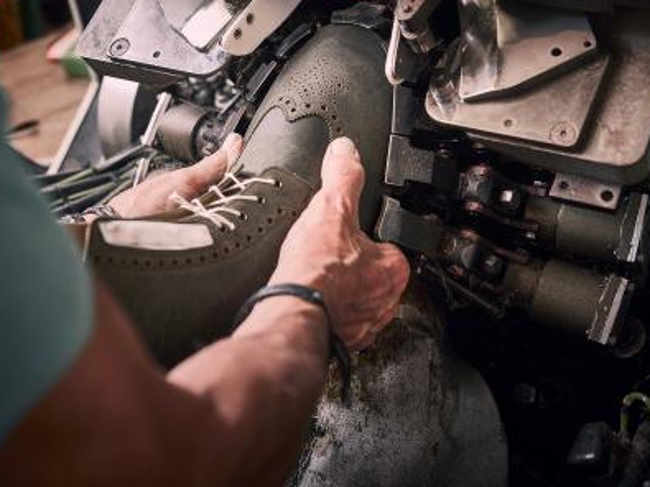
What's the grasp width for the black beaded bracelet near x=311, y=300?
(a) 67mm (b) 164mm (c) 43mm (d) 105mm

a

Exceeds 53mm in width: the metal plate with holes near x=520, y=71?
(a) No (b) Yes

b

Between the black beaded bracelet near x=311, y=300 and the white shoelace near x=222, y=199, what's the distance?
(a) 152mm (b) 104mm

a

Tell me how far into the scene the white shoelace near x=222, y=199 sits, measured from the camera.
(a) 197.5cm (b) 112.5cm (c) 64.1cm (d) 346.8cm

b

